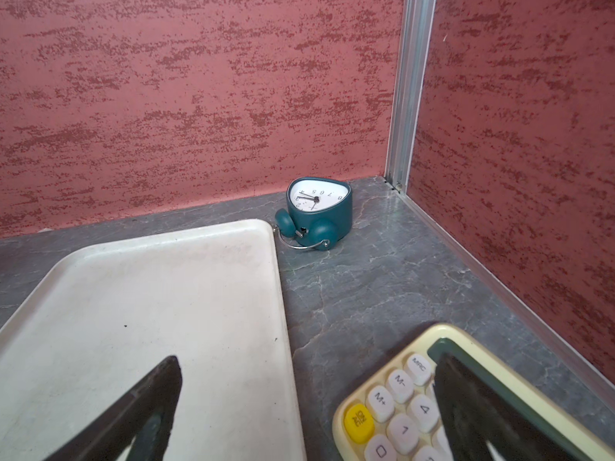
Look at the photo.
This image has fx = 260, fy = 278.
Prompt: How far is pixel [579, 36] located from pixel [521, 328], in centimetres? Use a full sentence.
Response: The actual distance between pixel [579, 36] and pixel [521, 328] is close to 23.7 cm.

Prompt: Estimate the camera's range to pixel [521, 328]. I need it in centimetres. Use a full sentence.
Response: The estimated depth of pixel [521, 328] from the camera is 23.2 cm.

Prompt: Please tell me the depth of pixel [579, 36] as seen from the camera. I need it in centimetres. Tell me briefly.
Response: Pixel [579, 36] has a depth from the camera of 21.6 cm.

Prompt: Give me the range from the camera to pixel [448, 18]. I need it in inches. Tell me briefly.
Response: Pixel [448, 18] is at a depth of 13.5 in.

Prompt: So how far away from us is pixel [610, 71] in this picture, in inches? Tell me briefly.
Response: Pixel [610, 71] lies at roughly 8.0 in from the camera.

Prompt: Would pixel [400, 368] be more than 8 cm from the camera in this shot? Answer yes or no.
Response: yes

